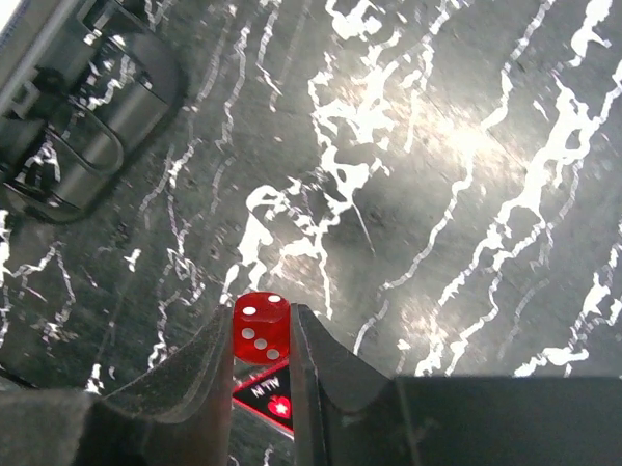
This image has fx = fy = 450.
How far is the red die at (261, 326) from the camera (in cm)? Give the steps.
Real size ~ 2.3 cm
Endpoints: (261, 292), (261, 363)
Apparent size = 363 - 292 = 71 px
Depth = focal length * real size / apparent size = 450 * 2.3 / 71 = 14.6 cm
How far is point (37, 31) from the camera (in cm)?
22.3
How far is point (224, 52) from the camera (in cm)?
26.1
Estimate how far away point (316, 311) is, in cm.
28.6
